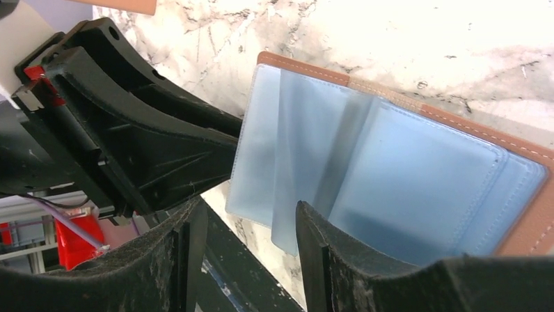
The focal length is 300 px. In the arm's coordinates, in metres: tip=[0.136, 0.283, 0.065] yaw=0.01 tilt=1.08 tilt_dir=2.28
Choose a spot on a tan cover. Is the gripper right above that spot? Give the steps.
Tan cover: pixel (528, 240)
Going straight down, the gripper lands at: (297, 197)
Error right in the picture ≈ 0.098 m
Error up in the picture ≈ 0.000 m
Picture right, in the arm's axes = (cos(yaw), sin(yaw)) = (cos(0.01), sin(0.01)) = (1.000, 0.010)
Picture up, in the arm's axes = (-sin(yaw), cos(yaw)) = (-0.010, 1.000)
Move = error right · picture right + error up · picture up = 0.098 · (1.000, 0.010) + 0.000 · (-0.010, 1.000) = (0.098, 0.001) m
New position = tip + move = (0.136, 0.283) + (0.098, 0.001) = (0.234, 0.284) m
Distance to move = √(0.098² + 0.001²) = 0.098 m
Lined up (within 0.02 m)? 0.098 ≥ 0.02, so no
